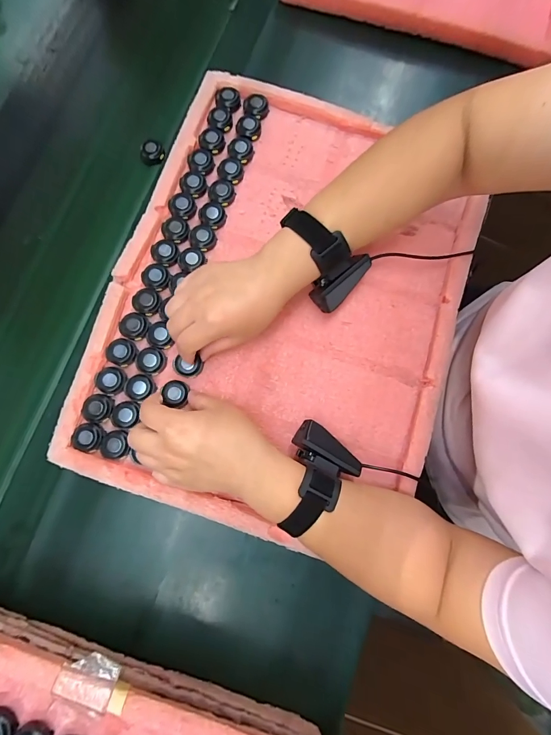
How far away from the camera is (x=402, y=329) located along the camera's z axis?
398 millimetres

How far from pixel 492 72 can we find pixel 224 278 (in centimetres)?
49.8

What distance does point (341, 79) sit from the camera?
49.5 centimetres

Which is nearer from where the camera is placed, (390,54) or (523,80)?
(523,80)

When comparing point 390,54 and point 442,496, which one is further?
point 390,54

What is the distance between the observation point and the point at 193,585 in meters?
0.361

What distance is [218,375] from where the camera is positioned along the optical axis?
38.6 cm

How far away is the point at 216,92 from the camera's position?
433mm

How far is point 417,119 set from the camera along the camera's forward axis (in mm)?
314

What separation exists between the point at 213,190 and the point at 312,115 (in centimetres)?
16.7

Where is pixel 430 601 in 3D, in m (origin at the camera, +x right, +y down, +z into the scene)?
(0.131, 0.198, 0.294)

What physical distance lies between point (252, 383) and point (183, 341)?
92 mm

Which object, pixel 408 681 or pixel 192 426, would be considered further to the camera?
pixel 408 681

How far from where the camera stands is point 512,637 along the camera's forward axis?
234 mm

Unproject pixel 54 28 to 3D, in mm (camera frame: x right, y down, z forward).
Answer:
(-315, -482, 495)

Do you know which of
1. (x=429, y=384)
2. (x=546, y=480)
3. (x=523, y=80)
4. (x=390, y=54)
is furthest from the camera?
(x=390, y=54)

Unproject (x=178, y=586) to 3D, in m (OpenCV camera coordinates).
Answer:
(-0.100, 0.227, 0.361)

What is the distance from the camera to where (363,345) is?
1.296ft

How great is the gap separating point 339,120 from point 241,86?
0.131 metres

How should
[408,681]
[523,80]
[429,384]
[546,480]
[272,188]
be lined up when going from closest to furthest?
[546,480], [523,80], [429,384], [272,188], [408,681]

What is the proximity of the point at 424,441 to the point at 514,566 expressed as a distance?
130 mm

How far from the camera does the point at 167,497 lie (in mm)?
347

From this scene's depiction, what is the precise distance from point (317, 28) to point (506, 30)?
11.51 inches
